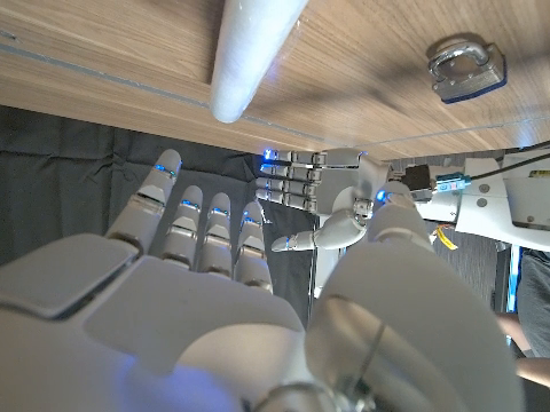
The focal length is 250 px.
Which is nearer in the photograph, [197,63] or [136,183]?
[197,63]

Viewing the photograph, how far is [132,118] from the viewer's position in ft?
1.59

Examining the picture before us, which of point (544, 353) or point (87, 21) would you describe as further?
point (544, 353)

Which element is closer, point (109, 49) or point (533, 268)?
point (109, 49)

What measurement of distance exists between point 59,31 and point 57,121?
425 mm

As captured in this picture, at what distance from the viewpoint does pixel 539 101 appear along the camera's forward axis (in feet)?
1.17

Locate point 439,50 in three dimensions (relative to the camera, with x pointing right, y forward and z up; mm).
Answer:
(156, 252, 136)

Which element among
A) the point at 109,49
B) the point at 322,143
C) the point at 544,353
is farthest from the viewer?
the point at 544,353

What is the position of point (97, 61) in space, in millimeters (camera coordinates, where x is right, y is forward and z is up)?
(-201, 284, 151)

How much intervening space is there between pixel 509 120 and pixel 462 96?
24.5 centimetres

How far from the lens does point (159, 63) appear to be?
0.29 m

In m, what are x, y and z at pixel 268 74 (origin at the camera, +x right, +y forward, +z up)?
(-0.008, 0.306, 0.144)

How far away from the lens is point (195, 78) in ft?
1.05

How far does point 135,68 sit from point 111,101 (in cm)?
14.1

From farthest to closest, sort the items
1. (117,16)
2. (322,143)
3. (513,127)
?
(322,143), (513,127), (117,16)

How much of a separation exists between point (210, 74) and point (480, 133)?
520 mm

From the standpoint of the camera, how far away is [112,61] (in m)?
0.28

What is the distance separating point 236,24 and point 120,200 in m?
0.64

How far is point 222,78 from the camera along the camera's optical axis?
0.23 metres

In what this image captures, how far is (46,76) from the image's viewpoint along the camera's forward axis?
32.3 centimetres

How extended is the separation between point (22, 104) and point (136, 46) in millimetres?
341

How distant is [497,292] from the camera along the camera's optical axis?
5.516 ft

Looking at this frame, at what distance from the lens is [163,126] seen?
20.93 inches
